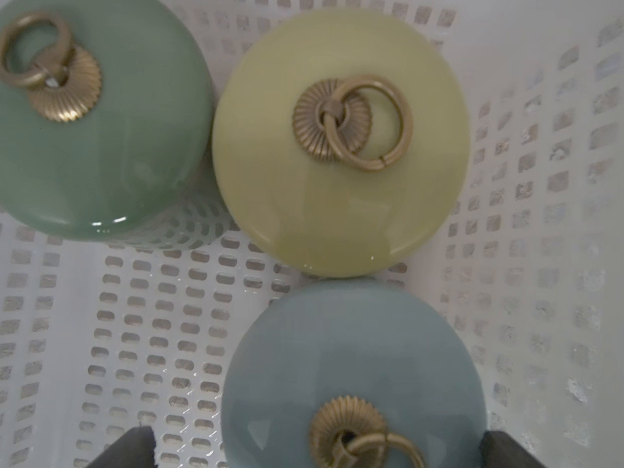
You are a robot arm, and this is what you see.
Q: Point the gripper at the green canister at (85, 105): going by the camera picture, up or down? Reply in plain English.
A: Go up.
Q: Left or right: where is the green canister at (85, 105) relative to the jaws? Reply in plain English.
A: The green canister at (85, 105)? left.
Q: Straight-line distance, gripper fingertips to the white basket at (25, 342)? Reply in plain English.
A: I estimate 16.8 cm.
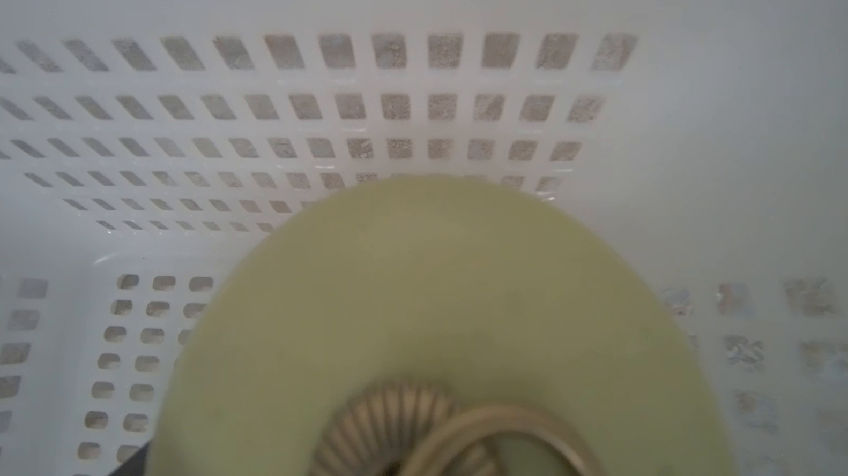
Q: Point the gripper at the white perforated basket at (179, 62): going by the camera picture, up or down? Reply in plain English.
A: Go up.
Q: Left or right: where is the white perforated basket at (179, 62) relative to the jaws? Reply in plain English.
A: The white perforated basket at (179, 62)? left.
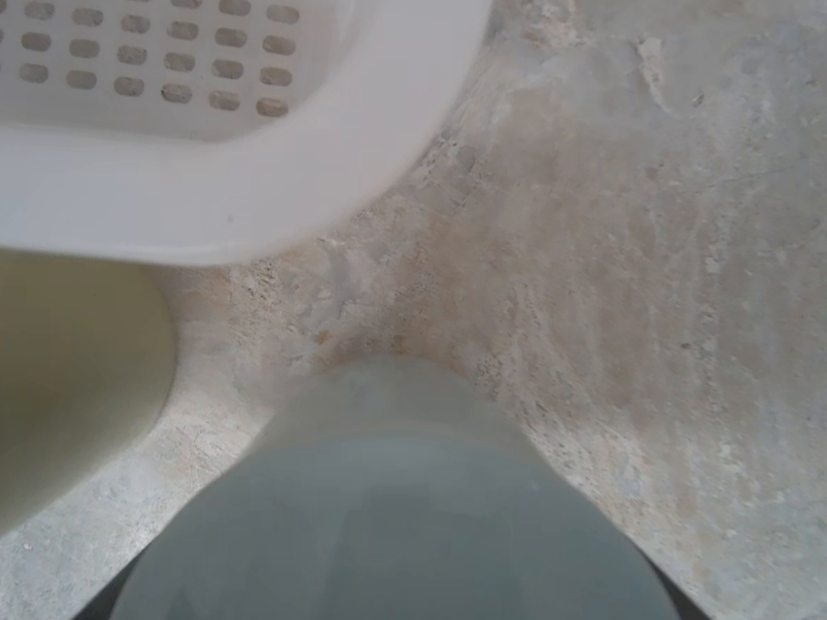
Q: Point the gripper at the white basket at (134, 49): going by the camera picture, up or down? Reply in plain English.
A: Go up.
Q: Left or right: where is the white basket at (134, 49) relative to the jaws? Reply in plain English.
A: The white basket at (134, 49)? left.
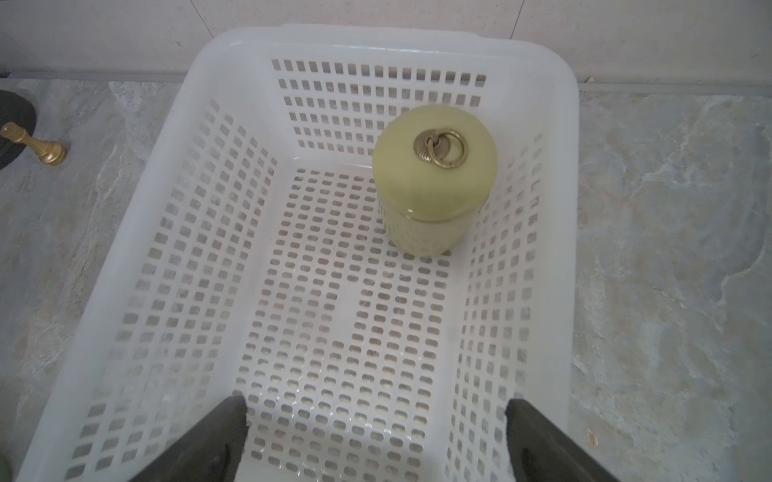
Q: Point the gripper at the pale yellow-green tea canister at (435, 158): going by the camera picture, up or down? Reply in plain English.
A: Go up.
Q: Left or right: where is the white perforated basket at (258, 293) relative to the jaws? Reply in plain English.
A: The white perforated basket at (258, 293)? left.
